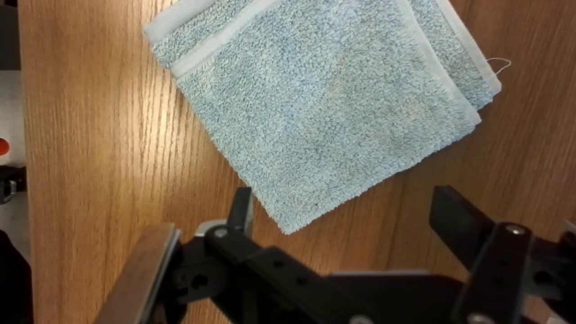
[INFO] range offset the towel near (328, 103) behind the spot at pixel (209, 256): 12.0 centimetres
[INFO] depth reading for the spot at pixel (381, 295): 8.6 centimetres
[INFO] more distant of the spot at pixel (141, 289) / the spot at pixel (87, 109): The spot at pixel (87, 109)
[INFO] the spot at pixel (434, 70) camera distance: 21.4 centimetres
